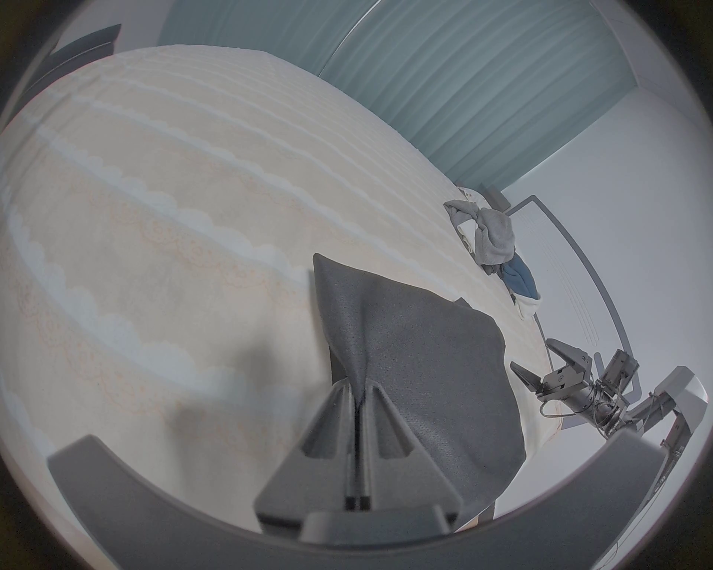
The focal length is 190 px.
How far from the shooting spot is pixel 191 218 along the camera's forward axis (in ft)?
0.30

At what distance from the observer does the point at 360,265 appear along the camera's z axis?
0.537ft

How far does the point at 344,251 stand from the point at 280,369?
10.5cm

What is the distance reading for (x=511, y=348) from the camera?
0.35 metres

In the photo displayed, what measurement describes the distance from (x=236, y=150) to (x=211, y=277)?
13.3 cm

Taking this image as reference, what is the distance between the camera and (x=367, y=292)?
13.6 cm

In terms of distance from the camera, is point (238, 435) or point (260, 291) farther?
point (260, 291)

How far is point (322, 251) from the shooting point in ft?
0.48

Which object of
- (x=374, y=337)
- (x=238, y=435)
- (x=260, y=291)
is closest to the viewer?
(x=238, y=435)

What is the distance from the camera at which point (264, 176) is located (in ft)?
0.47

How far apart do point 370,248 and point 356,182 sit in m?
0.11

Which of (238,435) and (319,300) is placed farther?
(319,300)

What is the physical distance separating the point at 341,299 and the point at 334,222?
0.08m

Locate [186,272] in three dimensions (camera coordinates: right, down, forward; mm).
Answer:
(-88, -7, 80)

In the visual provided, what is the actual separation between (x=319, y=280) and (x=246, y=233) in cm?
5.7

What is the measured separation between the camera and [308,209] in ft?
0.52

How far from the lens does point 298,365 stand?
97 mm

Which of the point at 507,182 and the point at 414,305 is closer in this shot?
the point at 414,305

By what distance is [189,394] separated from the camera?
0.06 metres

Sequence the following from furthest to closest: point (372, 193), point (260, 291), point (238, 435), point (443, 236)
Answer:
point (443, 236)
point (372, 193)
point (260, 291)
point (238, 435)

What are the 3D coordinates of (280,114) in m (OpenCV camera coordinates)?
(-0.111, -0.255, 0.217)

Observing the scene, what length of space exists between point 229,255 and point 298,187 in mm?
97

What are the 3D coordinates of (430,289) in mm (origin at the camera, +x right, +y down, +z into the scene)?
(89, 5, 219)
